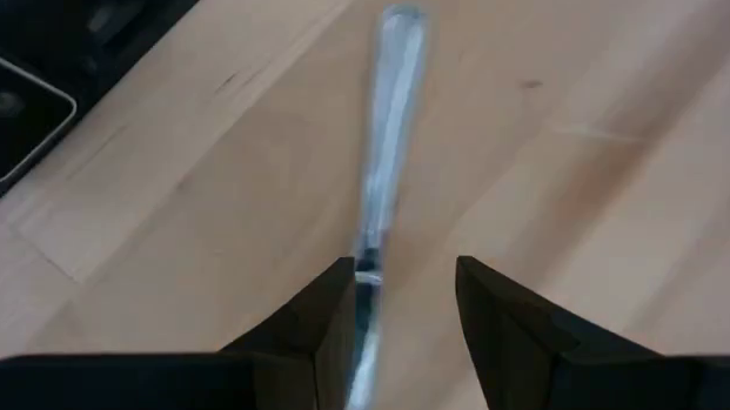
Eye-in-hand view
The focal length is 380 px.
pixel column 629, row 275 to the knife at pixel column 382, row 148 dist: 125 mm.
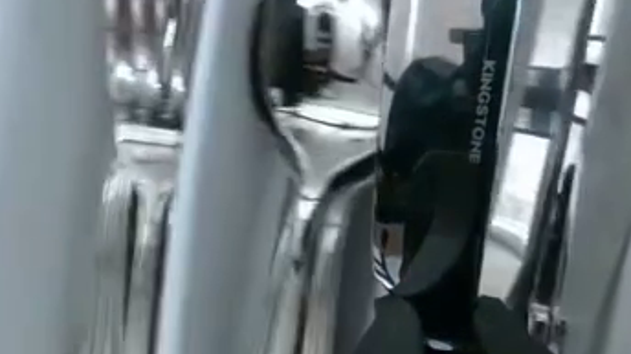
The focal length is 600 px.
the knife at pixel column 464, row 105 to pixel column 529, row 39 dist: 51 mm.
